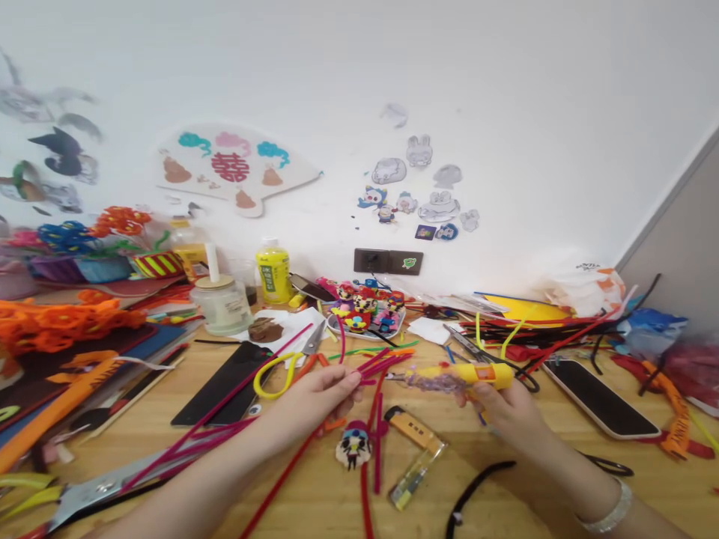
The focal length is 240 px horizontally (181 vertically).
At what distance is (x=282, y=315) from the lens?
0.53 m

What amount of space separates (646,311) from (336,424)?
0.66m

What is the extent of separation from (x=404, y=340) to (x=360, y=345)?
83 mm

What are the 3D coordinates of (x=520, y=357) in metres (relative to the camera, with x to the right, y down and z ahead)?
(0.299, 0.218, 0.403)

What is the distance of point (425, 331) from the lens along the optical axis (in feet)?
1.54

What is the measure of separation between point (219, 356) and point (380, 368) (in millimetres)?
269

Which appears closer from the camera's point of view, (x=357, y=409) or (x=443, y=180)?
(x=357, y=409)

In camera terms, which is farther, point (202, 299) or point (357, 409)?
point (202, 299)

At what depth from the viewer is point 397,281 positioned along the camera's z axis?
631 millimetres

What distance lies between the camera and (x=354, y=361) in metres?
0.41

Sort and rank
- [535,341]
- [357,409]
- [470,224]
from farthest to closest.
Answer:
[470,224] → [535,341] → [357,409]

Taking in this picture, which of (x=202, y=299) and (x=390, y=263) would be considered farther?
(x=390, y=263)

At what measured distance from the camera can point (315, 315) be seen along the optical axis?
0.52m

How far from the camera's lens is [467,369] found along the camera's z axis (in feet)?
0.73

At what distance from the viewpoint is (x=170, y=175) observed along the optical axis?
54.1 cm

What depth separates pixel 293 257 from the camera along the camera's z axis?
631mm

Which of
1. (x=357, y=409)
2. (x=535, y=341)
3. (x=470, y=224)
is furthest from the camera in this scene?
(x=470, y=224)

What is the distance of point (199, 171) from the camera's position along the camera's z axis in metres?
0.53

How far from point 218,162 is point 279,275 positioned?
31.6 cm

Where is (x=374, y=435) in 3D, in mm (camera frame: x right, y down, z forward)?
(20, 259, 283)

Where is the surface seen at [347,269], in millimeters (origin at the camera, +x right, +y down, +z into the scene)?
(-26, 1, 627)

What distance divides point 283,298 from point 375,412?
379 mm

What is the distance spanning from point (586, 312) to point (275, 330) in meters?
0.67
